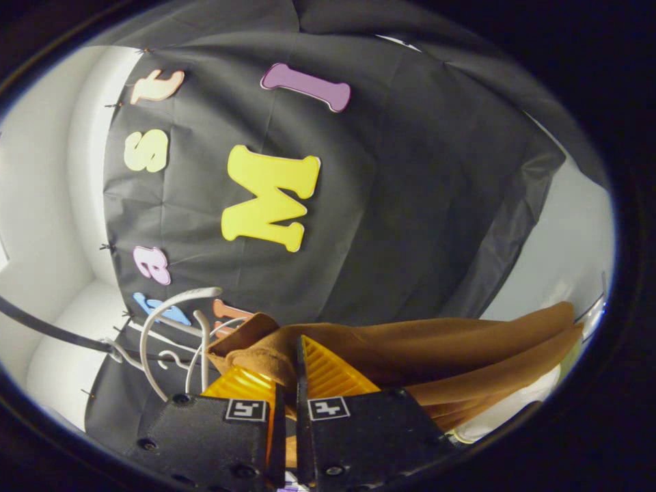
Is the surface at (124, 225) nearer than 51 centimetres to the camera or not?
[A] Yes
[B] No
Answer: [B]
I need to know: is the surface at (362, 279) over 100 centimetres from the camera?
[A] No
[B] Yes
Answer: [A]
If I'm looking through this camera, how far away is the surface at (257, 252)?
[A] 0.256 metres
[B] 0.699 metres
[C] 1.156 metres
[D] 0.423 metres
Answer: [B]
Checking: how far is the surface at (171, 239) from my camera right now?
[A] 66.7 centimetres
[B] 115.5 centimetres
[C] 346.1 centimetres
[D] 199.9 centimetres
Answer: [A]
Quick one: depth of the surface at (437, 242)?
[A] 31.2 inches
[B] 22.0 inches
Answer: [A]
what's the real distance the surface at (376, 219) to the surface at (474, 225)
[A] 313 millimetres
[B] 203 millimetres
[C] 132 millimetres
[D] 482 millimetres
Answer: [D]
